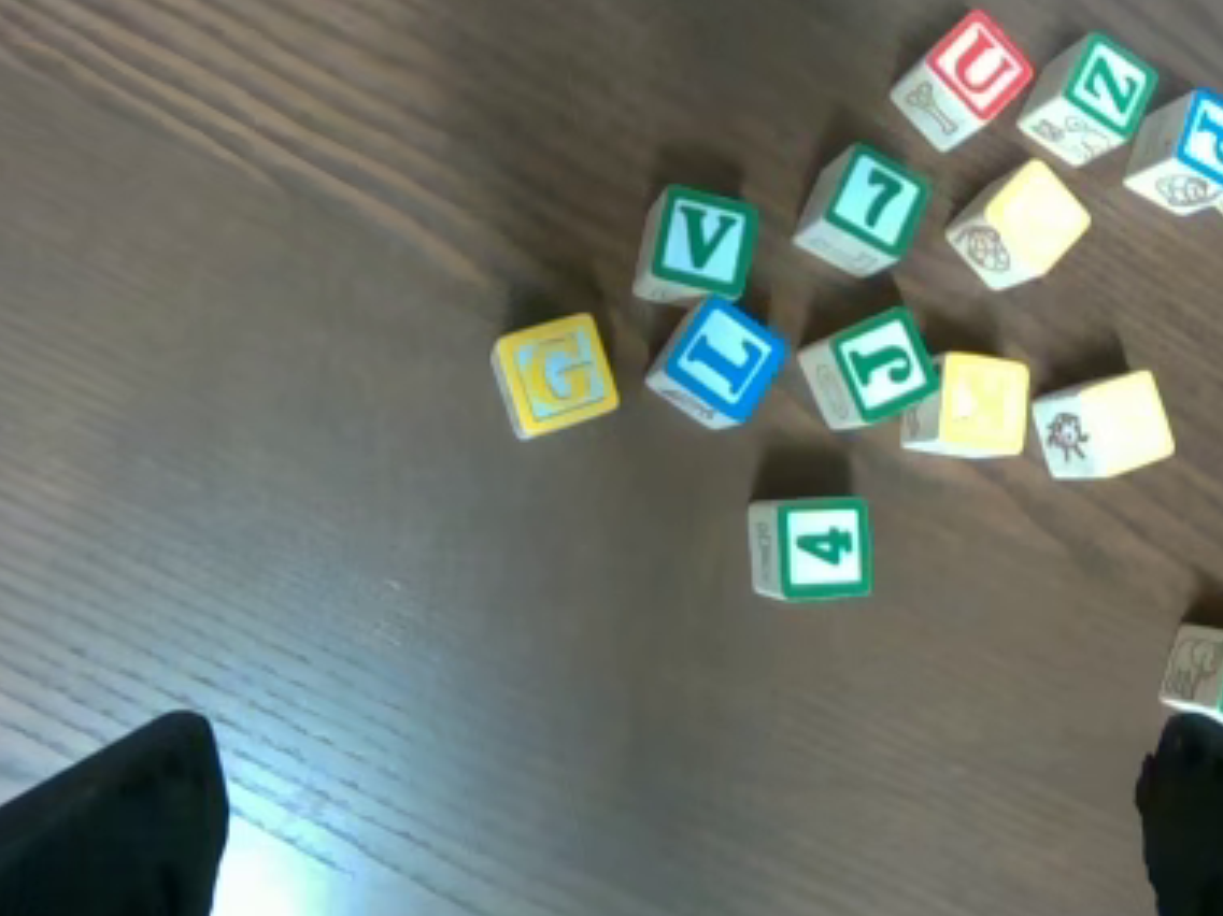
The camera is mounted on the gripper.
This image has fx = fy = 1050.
Which direction, right or left, must x grow across the image so that the block located at [972, 75] gets a smaller x than the blue-lettered cube located at [721, 356]?
A. left B. right

A

If a reach ended at the blue-lettered cube located at [721, 356] instead of the block located at [972, 75], which way must the arm go to fix it, left or right?
A. left B. right

B

Would a gripper starting at the left edge of the image have less or more risk of hitting the yellow cube located at [1024, 224] than one at the right edge?
A. more B. less

B

